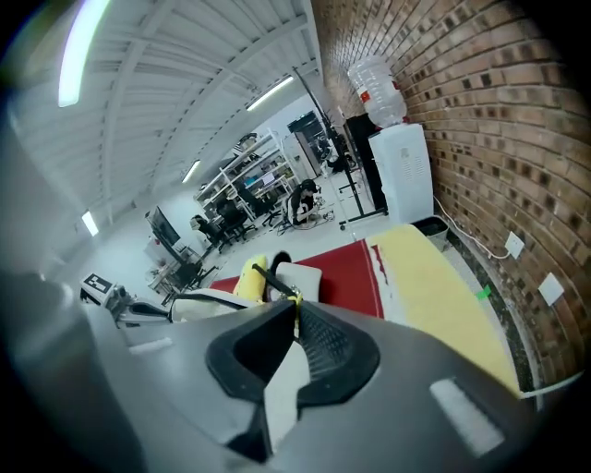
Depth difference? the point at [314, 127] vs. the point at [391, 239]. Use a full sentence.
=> The point at [314, 127] is more remote from the camera than the point at [391, 239] by 3.71 meters.
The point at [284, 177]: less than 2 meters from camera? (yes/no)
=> No.
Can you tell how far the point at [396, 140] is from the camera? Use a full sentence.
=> The point at [396, 140] appears at a camera distance of 0.60 meters.
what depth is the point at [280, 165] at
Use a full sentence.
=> The range from the camera to the point at [280, 165] is 3.44 meters.
